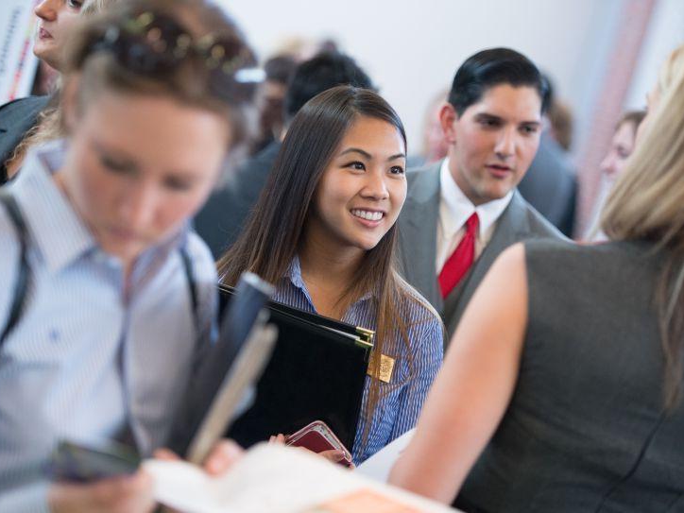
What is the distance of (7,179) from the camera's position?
2068 mm

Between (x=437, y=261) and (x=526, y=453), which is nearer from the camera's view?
(x=526, y=453)

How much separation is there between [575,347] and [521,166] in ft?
6.53

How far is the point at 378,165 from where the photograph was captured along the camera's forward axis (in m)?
2.30

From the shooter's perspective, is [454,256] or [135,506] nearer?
[135,506]

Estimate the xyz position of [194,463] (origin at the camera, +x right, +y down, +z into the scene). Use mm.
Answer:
(-186, 260, 1072)

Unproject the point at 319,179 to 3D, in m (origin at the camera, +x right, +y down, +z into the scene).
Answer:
(-0.06, -0.21, 2.31)

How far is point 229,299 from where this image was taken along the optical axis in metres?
1.68

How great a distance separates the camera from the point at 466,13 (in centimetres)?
748

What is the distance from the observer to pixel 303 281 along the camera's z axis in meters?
2.30

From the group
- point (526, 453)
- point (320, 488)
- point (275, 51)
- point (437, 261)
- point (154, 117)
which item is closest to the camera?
point (154, 117)

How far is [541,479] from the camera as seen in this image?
1395 mm

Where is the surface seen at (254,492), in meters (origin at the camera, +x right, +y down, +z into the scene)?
(-0.11, 0.30, 1.09)

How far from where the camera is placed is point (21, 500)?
3.26ft

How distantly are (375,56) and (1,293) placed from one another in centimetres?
649

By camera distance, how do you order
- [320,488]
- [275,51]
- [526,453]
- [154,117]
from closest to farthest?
[154,117]
[320,488]
[526,453]
[275,51]

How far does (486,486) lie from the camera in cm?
146

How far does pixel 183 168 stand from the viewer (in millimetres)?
985

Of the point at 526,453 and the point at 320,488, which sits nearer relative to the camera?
the point at 320,488

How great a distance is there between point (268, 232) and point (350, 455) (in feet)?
2.40

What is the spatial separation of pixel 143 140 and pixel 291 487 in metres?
0.49

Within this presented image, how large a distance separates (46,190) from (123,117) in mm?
146

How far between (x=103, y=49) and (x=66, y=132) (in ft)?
0.56
